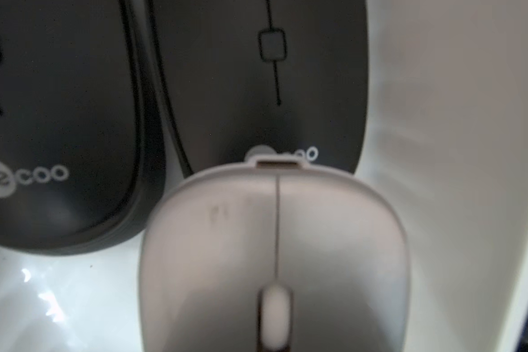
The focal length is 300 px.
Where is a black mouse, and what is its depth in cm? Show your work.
Pixel: (257, 0)
Edges: (154, 46), (367, 44)
Size in the image = sqrt((367 - 154)**2 + (46 - 44)**2) = 213 px
Real size ~ 5.4 cm
Distance = focal length * real size / size in the image = 300 * 5.4 / 213 = 7.6 cm
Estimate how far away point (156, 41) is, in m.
0.074
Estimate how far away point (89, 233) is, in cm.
8.2
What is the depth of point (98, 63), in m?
0.073
